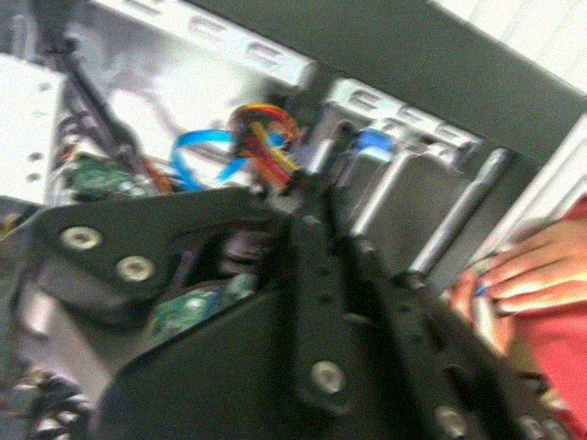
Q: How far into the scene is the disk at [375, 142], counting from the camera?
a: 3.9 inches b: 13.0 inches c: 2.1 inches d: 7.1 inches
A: d
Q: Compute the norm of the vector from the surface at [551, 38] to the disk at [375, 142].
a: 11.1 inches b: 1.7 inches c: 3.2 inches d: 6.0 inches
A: a
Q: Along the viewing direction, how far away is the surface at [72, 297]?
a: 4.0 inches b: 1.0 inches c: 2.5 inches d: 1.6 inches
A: c
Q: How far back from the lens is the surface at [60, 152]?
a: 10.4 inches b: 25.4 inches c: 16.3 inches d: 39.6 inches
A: a
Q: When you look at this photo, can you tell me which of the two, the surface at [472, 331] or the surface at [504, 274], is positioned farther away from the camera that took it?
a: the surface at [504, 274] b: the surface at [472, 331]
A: a
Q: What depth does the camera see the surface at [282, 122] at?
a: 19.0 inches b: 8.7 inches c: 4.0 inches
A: b
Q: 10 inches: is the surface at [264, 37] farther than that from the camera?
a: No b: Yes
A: a
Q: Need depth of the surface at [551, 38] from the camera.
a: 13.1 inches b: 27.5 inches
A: a
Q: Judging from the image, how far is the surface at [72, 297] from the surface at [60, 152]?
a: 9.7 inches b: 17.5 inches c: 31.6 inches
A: a
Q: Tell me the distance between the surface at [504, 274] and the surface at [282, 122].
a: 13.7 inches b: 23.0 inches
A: a
